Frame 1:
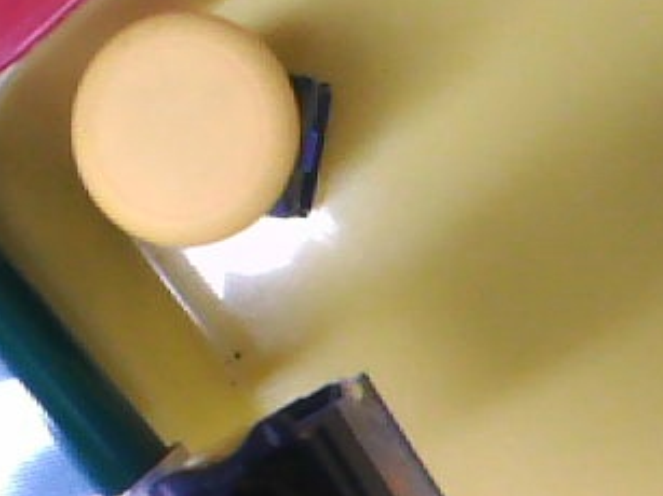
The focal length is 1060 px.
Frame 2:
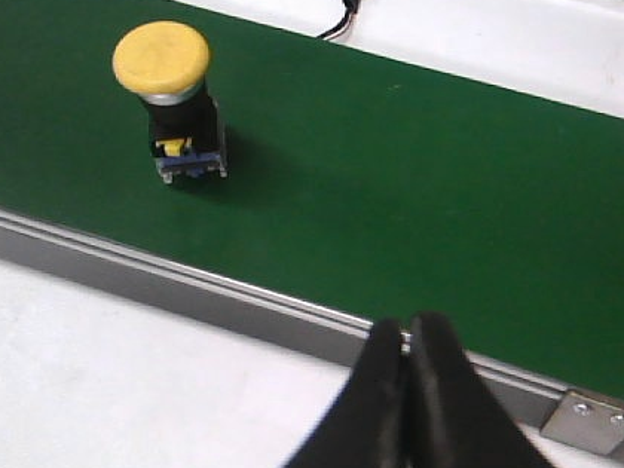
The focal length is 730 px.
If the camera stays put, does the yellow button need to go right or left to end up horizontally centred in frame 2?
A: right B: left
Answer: A: right
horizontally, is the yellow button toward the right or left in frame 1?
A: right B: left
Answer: B: left
